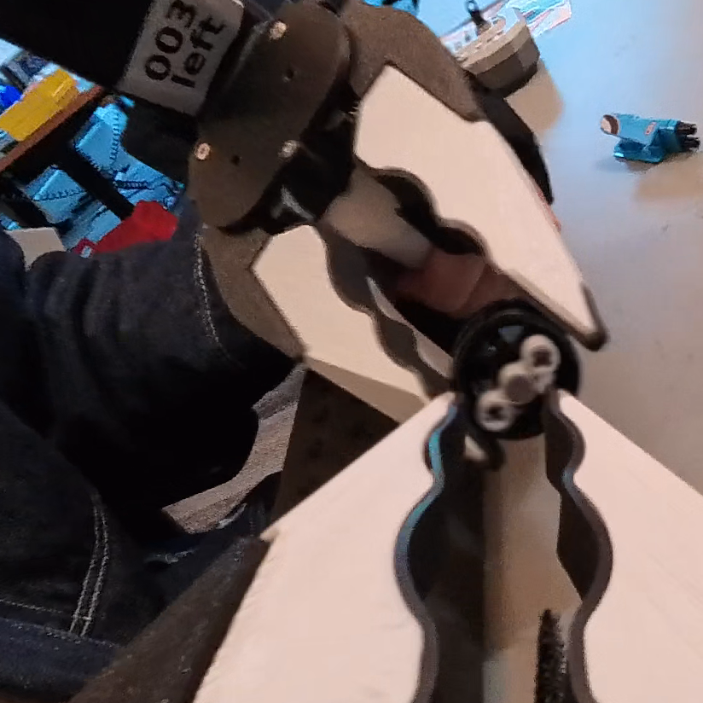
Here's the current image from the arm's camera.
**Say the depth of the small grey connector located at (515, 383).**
5.8 in

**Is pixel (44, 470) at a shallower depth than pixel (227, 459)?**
yes

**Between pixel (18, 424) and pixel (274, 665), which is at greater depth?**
pixel (18, 424)

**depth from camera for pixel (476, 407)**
6.1 in

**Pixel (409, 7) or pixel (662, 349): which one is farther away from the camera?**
pixel (409, 7)

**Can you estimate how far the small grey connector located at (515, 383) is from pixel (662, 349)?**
4.9 in

